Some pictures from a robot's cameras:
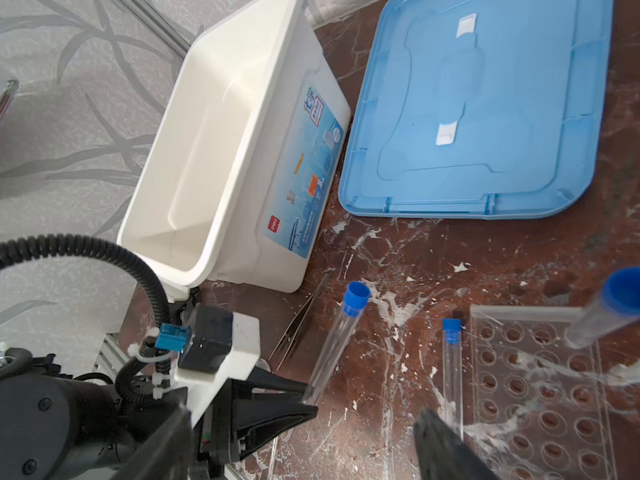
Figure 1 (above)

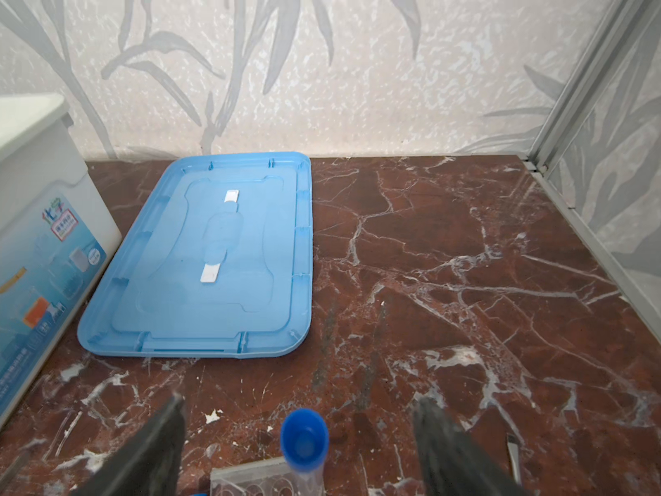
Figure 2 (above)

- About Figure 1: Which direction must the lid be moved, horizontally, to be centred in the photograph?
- Left.
